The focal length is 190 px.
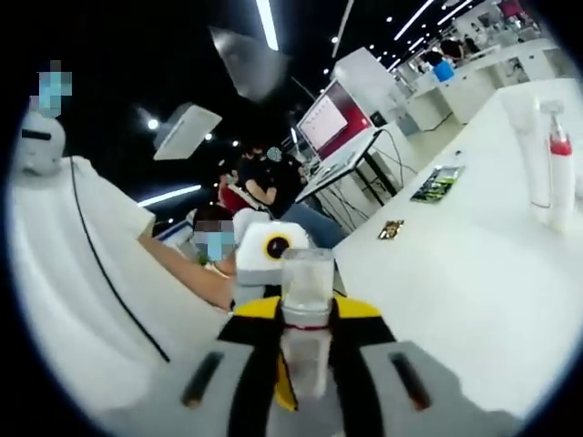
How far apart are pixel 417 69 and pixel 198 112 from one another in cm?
527.4

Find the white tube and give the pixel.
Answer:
(528,150)

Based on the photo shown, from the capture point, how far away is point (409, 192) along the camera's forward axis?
19.71 inches

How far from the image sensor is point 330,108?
67.8 cm

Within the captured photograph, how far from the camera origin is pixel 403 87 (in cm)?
293.8

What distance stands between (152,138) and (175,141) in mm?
511

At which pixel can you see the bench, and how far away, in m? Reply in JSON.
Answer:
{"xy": [455, 282], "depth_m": 0.196}

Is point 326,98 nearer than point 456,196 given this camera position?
No

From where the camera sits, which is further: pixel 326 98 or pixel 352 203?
pixel 352 203

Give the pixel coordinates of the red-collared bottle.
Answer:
(558, 168)

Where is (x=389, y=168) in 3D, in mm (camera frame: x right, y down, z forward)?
(946, -502, 1950)

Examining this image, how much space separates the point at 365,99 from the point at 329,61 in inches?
55.70

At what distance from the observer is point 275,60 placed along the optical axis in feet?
1.457

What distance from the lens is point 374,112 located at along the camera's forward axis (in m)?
4.076

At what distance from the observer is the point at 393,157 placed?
190.0cm

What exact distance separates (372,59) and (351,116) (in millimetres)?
4837

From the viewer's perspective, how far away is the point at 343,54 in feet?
11.909

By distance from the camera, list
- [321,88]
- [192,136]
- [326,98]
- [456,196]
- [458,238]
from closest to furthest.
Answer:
1. [458,238]
2. [456,196]
3. [326,98]
4. [192,136]
5. [321,88]

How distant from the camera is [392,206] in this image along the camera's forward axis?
52.3 cm

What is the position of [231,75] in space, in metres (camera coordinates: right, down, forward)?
(-0.350, -0.667, 0.691)
